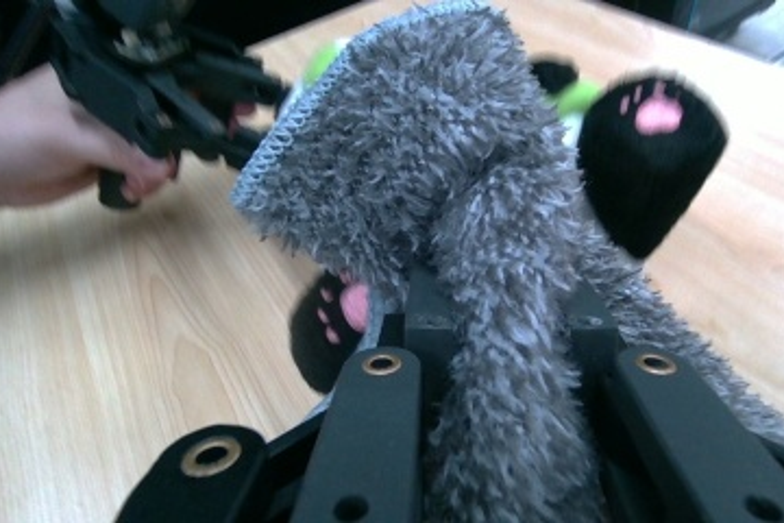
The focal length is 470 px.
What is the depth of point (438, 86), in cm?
9.4
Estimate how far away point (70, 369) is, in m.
0.261
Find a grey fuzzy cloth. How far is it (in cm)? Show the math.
Location: (410, 171)
Endpoints: (329, 69), (593, 451)
Apparent size = √((593 - 329)² + (451 - 69)²) = 464 px
Physical size ≈ 8.6 cm
Depth = focal length · physical size / apparent size = 470 · 8.6 / 464 = 8.7 cm
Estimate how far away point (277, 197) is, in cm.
9.7
